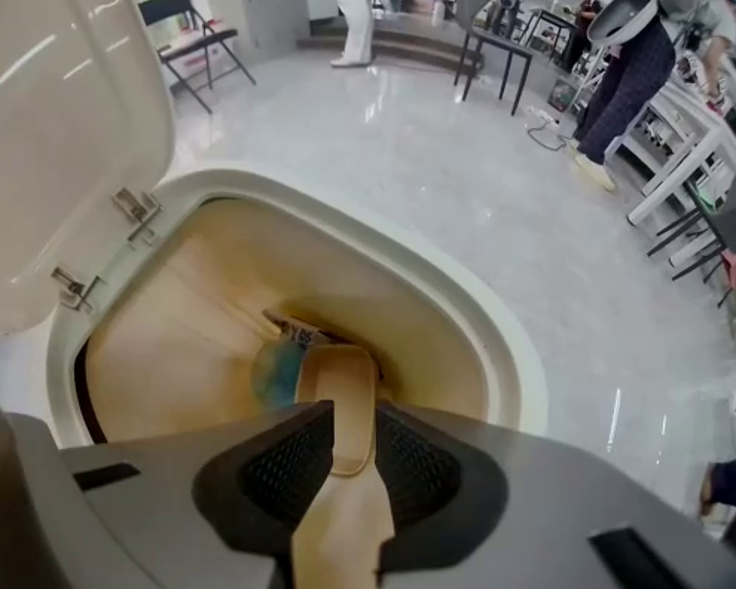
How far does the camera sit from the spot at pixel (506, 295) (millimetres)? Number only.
532

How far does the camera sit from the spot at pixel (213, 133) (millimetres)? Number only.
790

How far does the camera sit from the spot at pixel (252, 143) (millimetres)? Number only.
744

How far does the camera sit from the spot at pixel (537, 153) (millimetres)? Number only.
860

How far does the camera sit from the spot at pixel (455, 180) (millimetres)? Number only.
697

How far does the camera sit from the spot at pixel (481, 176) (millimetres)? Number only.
722

